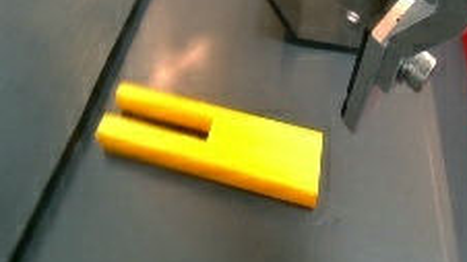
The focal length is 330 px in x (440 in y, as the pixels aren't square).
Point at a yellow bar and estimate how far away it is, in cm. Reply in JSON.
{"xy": [240, 151], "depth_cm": 21.2}
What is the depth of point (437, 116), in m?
0.25
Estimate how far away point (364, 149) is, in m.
0.23
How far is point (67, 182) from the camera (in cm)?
21.5
